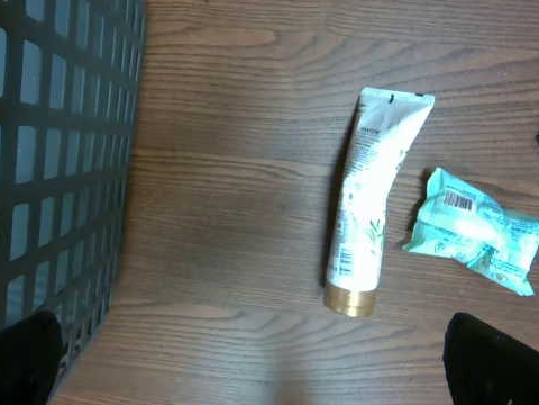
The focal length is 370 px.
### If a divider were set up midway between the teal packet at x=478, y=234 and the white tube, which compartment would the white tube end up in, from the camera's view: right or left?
left

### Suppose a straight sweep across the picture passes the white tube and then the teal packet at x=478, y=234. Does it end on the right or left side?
right

